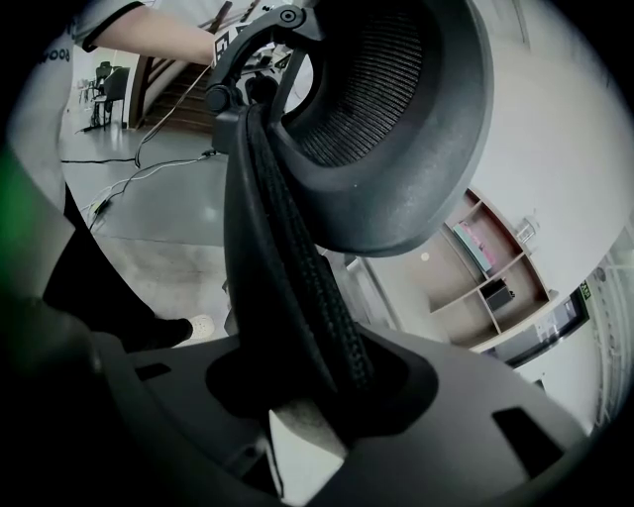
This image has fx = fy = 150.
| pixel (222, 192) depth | 1085 mm |
